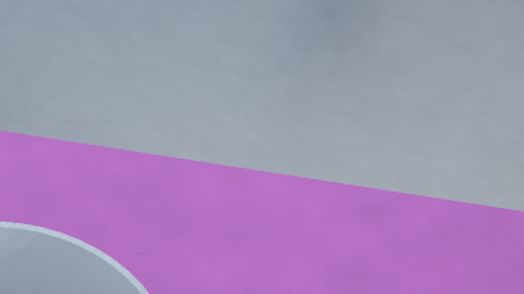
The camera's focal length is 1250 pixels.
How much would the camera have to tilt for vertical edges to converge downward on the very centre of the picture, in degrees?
50

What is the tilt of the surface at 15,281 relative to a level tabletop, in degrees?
86

